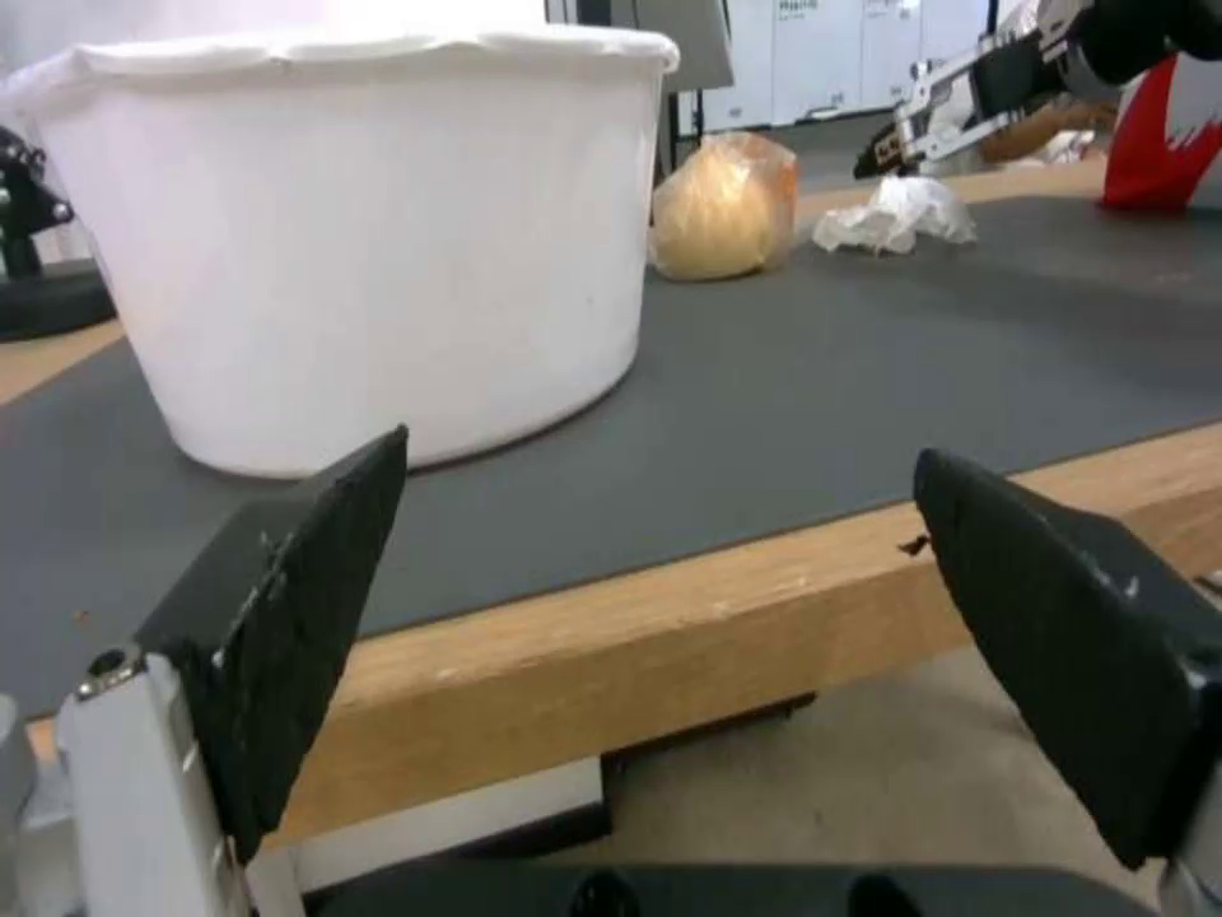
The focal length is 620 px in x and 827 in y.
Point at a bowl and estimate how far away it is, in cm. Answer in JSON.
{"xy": [357, 231], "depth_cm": 16.3}
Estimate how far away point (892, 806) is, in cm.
103.6
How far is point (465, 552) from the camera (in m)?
0.16
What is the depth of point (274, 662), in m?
0.08
